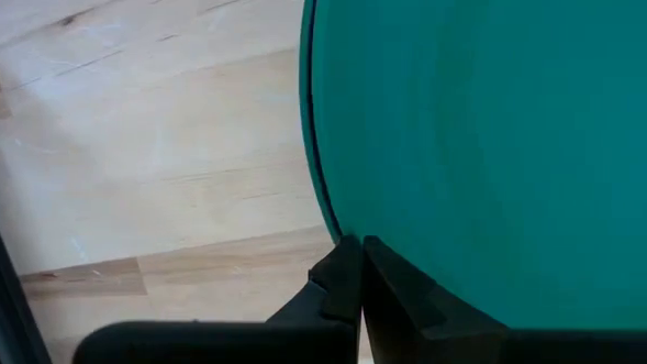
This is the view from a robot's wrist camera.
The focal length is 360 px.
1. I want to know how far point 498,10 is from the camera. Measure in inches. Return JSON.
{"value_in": 5.5}
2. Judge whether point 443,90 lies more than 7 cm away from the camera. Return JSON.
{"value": true}
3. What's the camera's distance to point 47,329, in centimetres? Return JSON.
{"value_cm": 20.6}
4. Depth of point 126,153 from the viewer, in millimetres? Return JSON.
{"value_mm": 180}
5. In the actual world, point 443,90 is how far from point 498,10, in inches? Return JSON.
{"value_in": 1.4}
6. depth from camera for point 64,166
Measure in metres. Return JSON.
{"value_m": 0.185}
